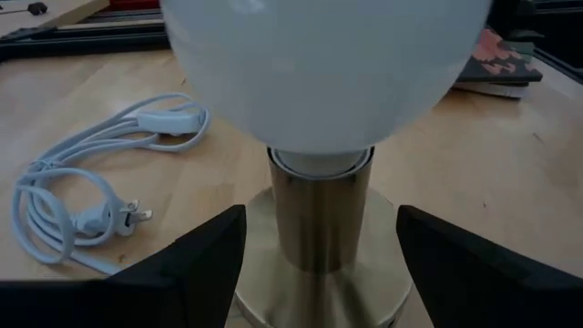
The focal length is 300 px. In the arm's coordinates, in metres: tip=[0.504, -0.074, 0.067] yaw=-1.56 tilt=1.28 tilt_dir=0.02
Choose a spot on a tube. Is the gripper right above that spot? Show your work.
Tube: at (319, 228)
Going straight down, the gripper lands at: (320, 218)
Offset right in the image ≈ -0.001 m
Offset up in the image ≈ -0.001 m
Image right, in the arm's axes = (cos(yaw), sin(yaw)) = (cos(-1.56), sin(-1.56)) = (0.011, -1.000)
Image up, in the arm's axes = (-sin(yaw), cos(yaw)) = (1.000, 0.011)
Move = offset right · image right + offset up · image up = -0.001 · (0.011, -1.000) + (-0.001) · (1.000, 0.011) = (-0.001, 0.001) m
Goal = tip + move = (0.504, -0.074) + (-0.001, 0.001) = (0.503, -0.073) m
Length of the move = √((-0.001)² + 0.001²) = 0.001 m
Lined up (within 0.02 m)? 0.001 < 0.02, so yes
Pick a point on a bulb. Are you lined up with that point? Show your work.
Bulb: at (328, 73)
Going straight down, the gripper lands at: (320, 218)
Offset right in the image ≈ -0.001 m
Offset up in the image ≈ -0.020 m (as if seen from straight overhead; perspective puts the point's pixel above the landing spot)
Image right, in the arm's axes = (cos(yaw), sin(yaw)) = (cos(-1.56), sin(-1.56)) = (0.011, -1.000)
Image up, in the arm's axes = (-sin(yaw), cos(yaw)) = (1.000, 0.011)
Move = offset right · image right + offset up · image up = -0.001 · (0.011, -1.000) + (-0.020) · (1.000, 0.011) = (-0.020, 0.001) m
Goal = tip + move = (0.504, -0.074) + (-0.020, 0.001) = (0.484, -0.073) m
Length of the move = √((-0.020)² + 0.001²) = 0.02002 m
Lined up (within 0.02 m)? 0.02002 ≥ 0.02, so no
